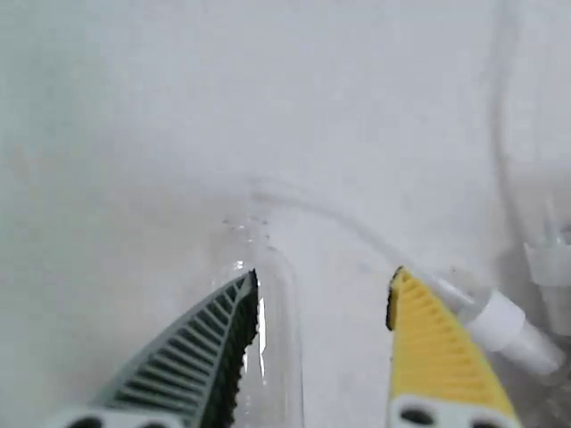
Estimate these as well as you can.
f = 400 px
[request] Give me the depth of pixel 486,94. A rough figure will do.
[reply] 167mm
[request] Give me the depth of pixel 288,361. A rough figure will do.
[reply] 191mm
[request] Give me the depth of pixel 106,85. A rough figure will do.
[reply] 177mm
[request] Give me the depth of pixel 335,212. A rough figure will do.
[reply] 178mm
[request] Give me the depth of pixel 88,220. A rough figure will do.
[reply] 188mm
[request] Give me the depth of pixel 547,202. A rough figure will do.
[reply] 171mm
